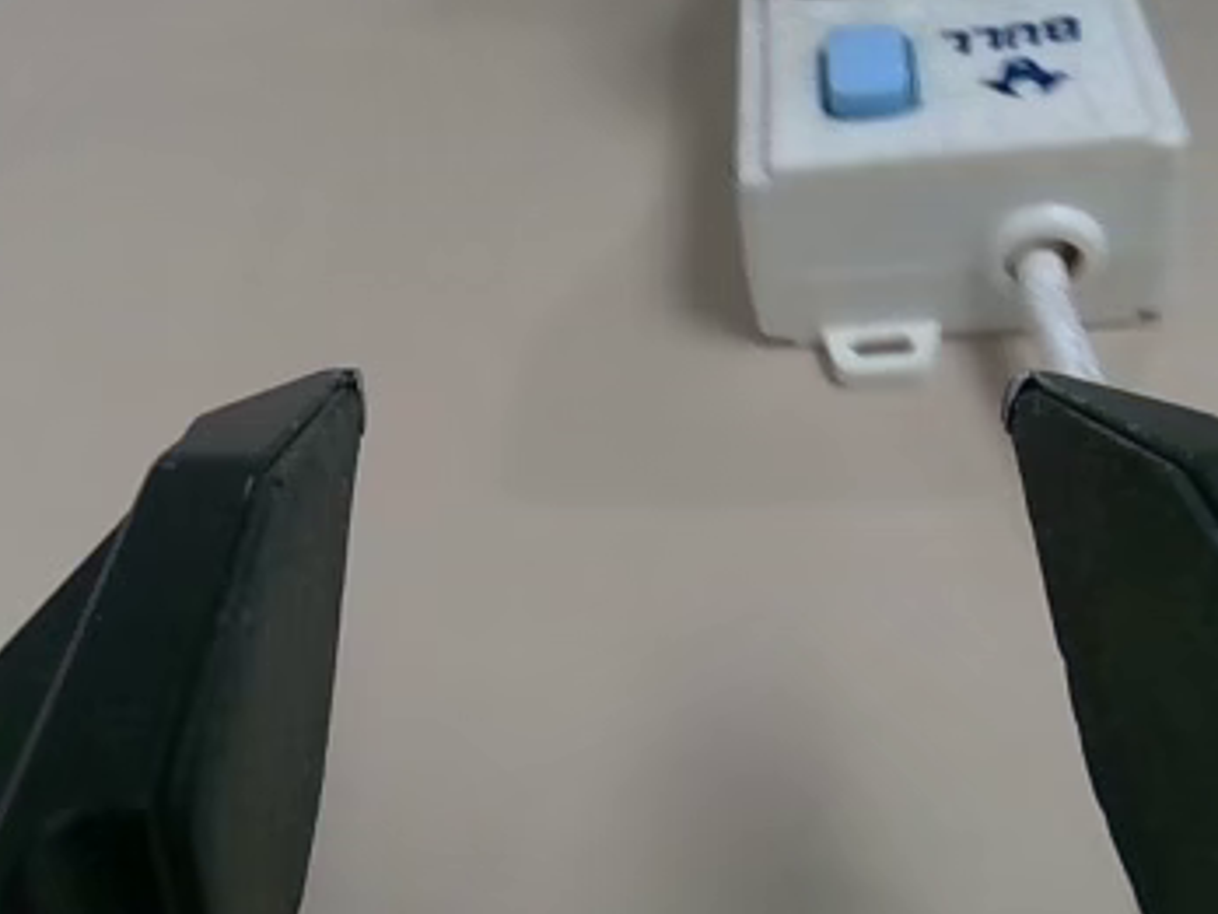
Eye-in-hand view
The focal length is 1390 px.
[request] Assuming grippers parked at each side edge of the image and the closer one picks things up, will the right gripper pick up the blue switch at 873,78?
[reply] Yes
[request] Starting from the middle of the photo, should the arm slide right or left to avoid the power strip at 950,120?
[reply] Left
